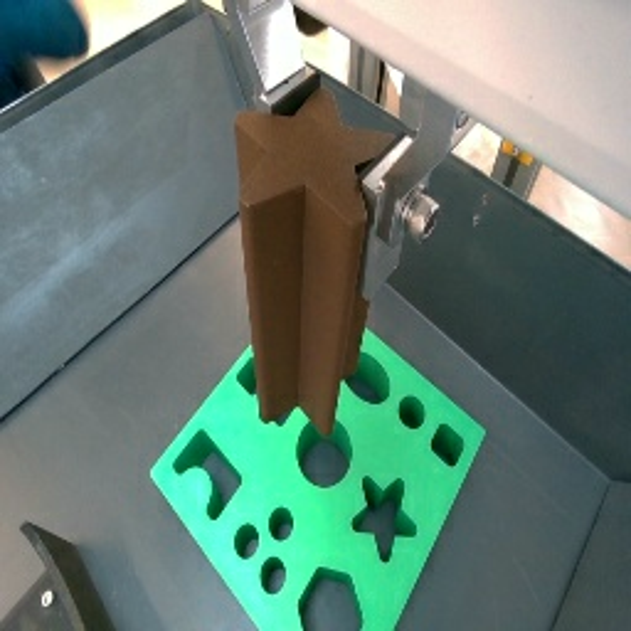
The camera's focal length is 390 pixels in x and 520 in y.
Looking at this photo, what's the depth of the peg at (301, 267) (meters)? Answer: 0.131
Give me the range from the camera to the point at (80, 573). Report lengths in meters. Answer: 0.352
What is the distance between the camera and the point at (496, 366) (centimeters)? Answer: 43.7
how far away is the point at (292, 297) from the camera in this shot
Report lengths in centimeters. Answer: 13.6
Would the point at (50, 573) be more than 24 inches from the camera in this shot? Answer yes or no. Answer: No
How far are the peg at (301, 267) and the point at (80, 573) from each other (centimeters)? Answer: 36.0
